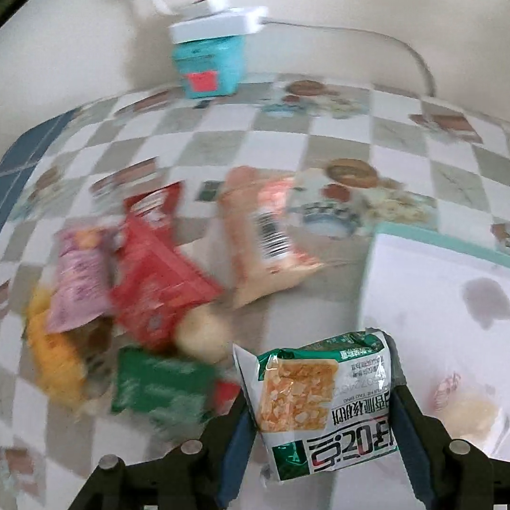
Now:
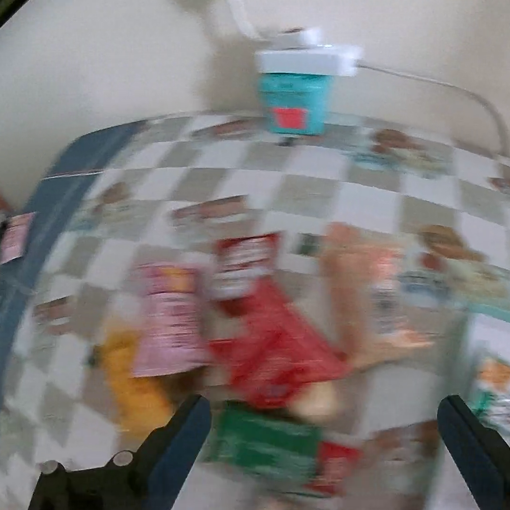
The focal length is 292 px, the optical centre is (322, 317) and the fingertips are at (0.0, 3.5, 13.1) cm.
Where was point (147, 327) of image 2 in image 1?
[56, 286]
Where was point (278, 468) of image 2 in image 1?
[172, 411]
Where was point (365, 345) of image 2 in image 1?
[252, 272]
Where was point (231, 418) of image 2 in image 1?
[128, 362]
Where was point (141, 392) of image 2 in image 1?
[51, 347]
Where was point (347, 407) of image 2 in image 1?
[242, 341]
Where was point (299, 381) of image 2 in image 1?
[171, 308]
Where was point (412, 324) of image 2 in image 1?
[304, 248]
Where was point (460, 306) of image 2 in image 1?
[369, 231]
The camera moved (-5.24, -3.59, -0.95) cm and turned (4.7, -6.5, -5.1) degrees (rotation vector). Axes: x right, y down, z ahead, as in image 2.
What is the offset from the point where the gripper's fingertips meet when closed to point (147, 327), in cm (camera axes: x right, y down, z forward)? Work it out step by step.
Same point in image 1: (56, 286)
Lens distortion: too large to triangulate
Depth ≈ 18.4 cm
Right of the camera ≈ -12.7 cm
Down from the camera ≈ 0.7 cm
From the fingertips = (right, down, depth) - fingertips = (-12.7, 0.7, 18.4) - (0.0, 3.5, 13.1) = (-12.7, -2.8, 5.3) cm
Between the fingers? no
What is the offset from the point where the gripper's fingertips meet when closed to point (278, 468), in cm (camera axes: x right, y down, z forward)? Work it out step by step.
Same point in image 1: (172, 411)
Lens distortion: too large to triangulate
Depth ≈ 17.3 cm
Right of the camera ≈ -2.9 cm
Down from the camera ≈ 10.0 cm
From the fingertips = (right, down, depth) - fingertips = (-2.9, 10.0, 17.3) - (0.0, 3.5, 13.1) = (-2.9, 6.5, 4.2) cm
Between the fingers? no
